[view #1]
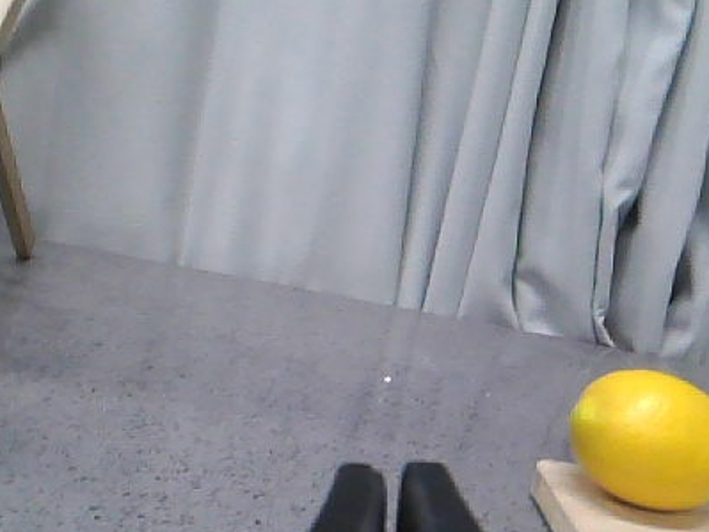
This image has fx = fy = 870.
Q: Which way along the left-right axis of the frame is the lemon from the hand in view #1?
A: Right.
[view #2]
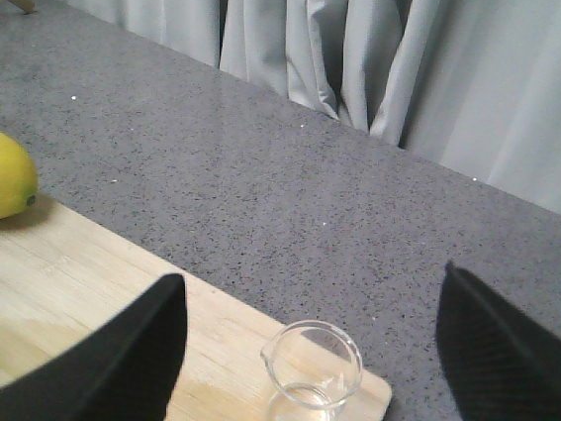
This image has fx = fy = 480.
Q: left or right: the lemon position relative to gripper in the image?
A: Left.
